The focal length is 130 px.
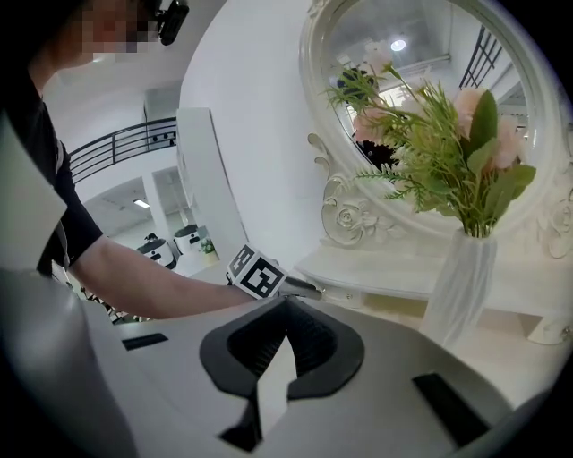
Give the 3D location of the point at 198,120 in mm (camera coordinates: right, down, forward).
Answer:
(-633, -779, 699)

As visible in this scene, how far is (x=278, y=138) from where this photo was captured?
40.8 cm

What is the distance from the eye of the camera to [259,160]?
0.538 metres

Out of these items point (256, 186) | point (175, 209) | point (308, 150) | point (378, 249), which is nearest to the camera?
point (378, 249)

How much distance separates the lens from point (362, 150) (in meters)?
0.235

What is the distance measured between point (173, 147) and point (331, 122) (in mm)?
3345

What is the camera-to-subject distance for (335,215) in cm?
34.0

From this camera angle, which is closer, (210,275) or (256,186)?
(256,186)

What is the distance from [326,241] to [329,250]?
0.034m

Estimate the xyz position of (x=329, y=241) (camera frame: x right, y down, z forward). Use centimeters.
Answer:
(12.4, 3.7, 39.2)

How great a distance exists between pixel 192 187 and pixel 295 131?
739 mm

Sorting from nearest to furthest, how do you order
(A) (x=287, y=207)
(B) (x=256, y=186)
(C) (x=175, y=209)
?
(A) (x=287, y=207), (B) (x=256, y=186), (C) (x=175, y=209)

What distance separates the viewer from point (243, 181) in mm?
714

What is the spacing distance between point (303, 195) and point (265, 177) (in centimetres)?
21.4

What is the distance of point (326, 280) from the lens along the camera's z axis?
0.267 meters

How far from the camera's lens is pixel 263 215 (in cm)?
68.3

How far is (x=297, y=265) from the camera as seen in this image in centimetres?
35.3

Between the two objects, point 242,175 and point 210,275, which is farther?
point 210,275

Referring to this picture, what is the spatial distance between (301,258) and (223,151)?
83.3 centimetres

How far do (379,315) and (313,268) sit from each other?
18.1cm

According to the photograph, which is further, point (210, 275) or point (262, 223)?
point (210, 275)

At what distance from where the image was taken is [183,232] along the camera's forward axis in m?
1.776

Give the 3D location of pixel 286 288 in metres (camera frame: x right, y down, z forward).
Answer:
(-0.003, 0.111, 0.244)
